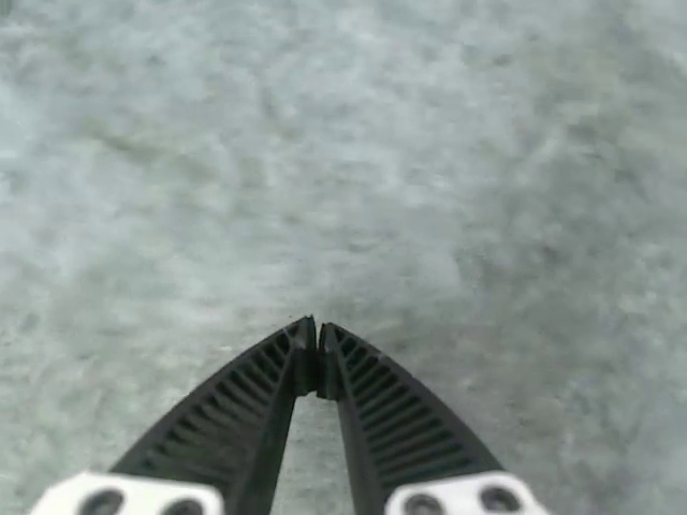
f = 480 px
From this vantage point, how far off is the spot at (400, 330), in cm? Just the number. 13.7
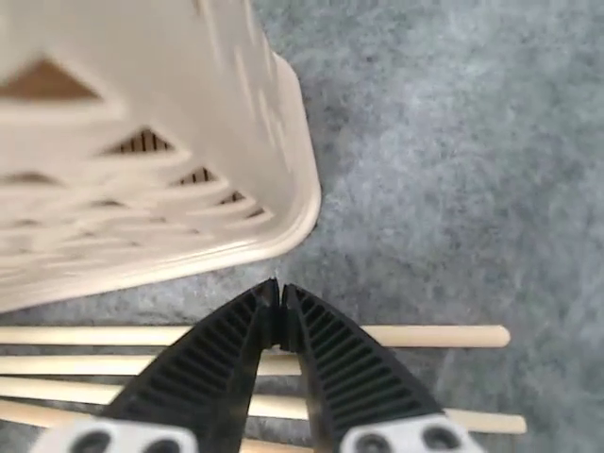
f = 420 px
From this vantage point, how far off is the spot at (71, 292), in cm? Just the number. 13.7
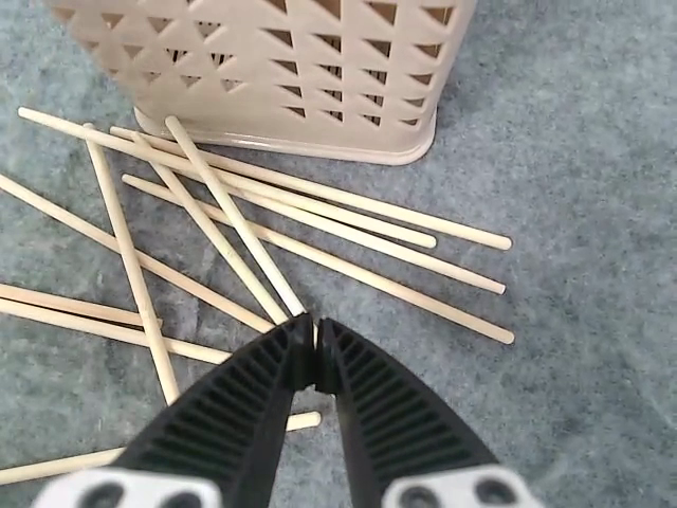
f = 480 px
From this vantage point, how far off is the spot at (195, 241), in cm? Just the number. 21.7
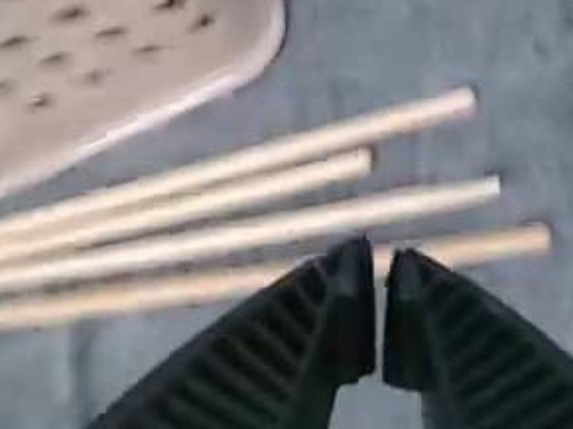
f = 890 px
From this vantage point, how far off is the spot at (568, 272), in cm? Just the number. 22.0
